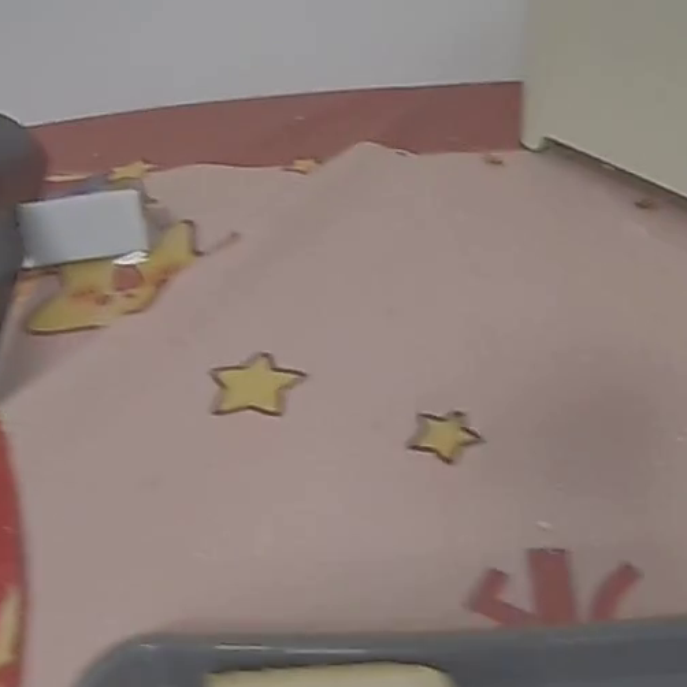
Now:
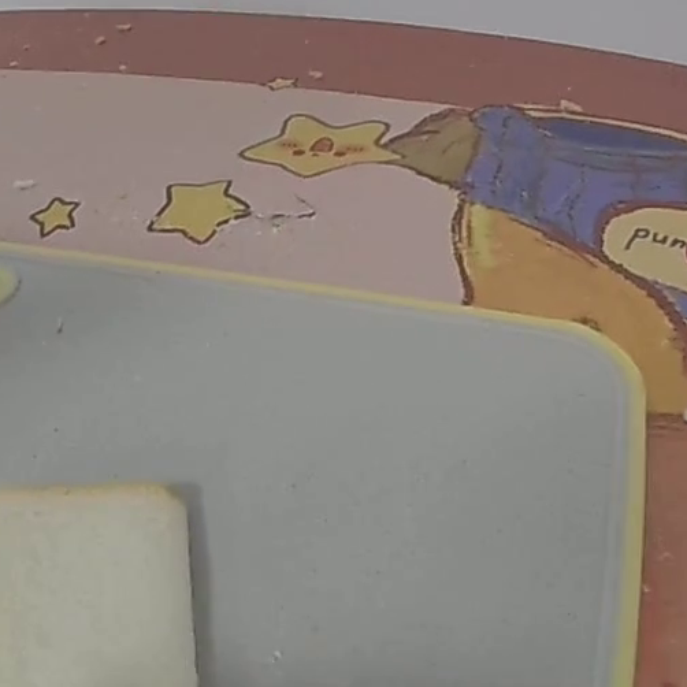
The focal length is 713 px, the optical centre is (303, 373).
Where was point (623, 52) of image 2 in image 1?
out of view
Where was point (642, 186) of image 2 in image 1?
out of view
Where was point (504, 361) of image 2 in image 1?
out of view
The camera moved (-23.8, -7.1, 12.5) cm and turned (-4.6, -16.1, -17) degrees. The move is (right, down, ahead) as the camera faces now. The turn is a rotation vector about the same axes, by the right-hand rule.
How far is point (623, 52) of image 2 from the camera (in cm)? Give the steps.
Match in image 1: out of view, so can't triangulate
Depth by eye ≈ 35.5 cm
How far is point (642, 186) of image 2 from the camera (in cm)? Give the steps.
Match in image 1: out of view, so can't triangulate
Depth by eye ≈ 25.4 cm
